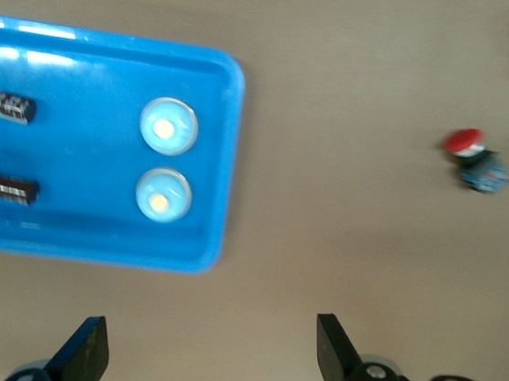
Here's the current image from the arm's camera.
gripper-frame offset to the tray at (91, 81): Left by 0.151 meters, up by 0.158 meters, forward by 0.262 meters
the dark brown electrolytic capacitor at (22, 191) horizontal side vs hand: Left
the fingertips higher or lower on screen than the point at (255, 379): Higher
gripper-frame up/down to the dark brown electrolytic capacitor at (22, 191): Up by 0.032 meters
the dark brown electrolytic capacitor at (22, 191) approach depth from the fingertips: 0.250 meters
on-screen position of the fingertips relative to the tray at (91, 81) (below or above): Below
